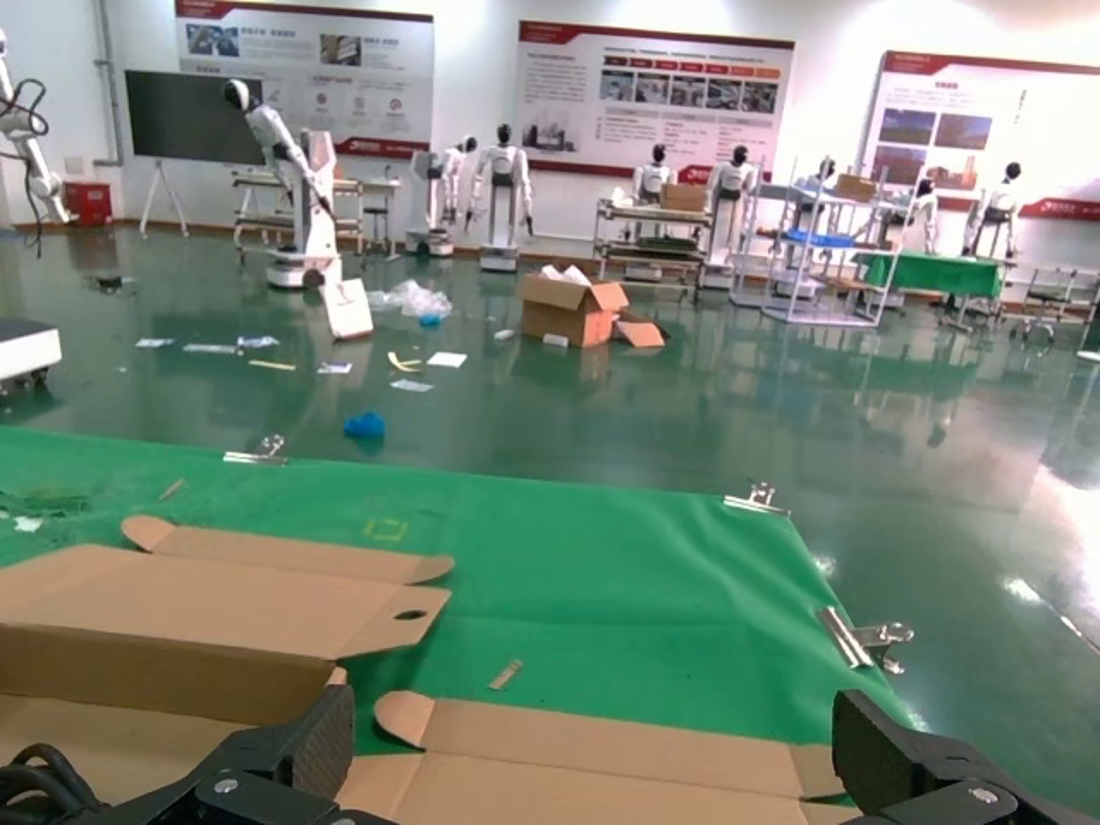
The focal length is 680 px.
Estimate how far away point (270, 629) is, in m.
0.46
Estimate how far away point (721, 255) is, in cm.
624.4
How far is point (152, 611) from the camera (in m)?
0.47
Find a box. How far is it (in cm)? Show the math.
Pixel: (559, 308)
Endpoints: (523, 308), (612, 316)
Span in the image = √((612 − 523)² + (316 − 308)²) = 89 px
Actual span ≈ 60.4 cm
Distance = focal length × actual span ÷ span in the image = 680 × 60.4 ÷ 89 = 461.5 cm
